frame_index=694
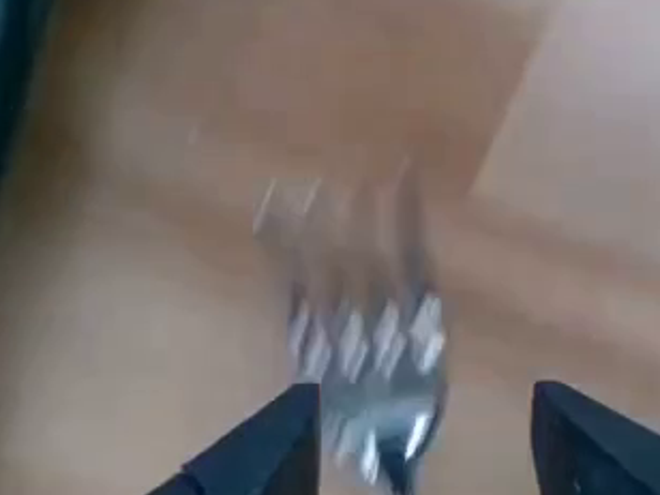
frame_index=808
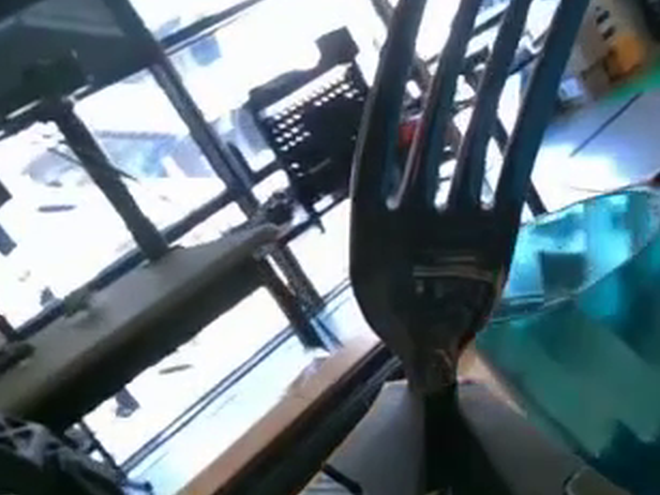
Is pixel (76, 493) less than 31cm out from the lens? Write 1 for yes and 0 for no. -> 0
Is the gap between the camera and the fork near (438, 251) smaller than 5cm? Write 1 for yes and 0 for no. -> 0
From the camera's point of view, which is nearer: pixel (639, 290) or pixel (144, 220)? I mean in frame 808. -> pixel (639, 290)
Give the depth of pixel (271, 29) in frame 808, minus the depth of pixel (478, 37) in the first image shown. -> 385.4cm
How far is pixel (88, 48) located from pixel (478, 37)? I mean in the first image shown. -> 6.1cm
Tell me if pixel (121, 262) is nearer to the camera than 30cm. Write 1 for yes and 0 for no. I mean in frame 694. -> 1
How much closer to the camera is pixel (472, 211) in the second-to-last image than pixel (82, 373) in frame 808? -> 68.8cm
